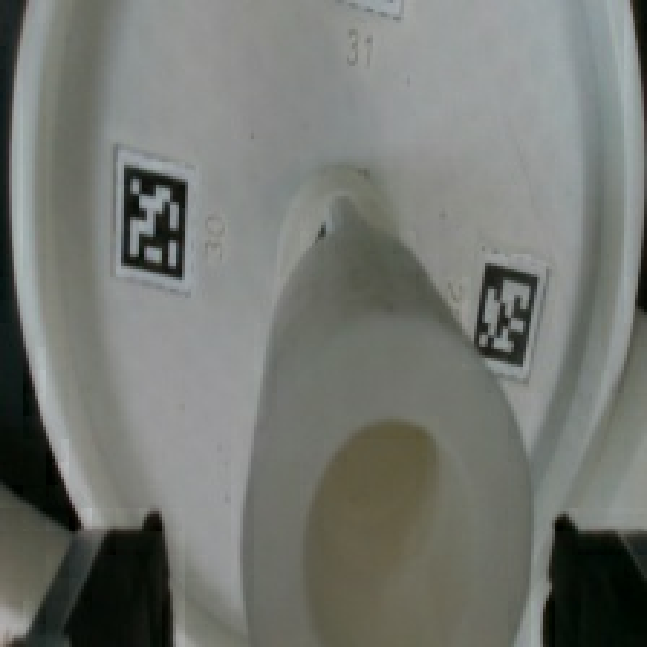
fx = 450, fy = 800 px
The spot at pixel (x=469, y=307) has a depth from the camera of 0.164 m.
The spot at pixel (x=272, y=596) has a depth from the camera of 0.066 m.
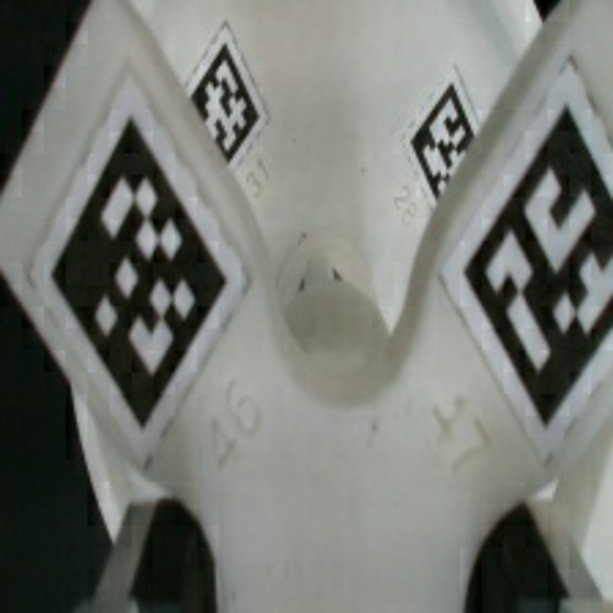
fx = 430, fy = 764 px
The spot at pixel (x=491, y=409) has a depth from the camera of 0.067 m.
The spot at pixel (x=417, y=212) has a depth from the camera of 0.178 m.
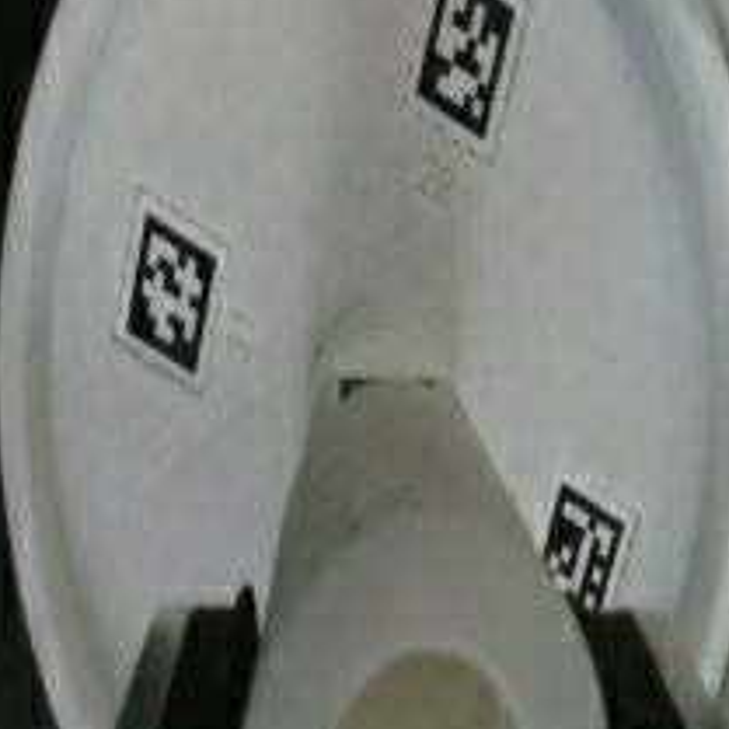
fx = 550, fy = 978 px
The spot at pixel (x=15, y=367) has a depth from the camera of 0.142 m.
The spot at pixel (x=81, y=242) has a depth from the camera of 0.148 m.
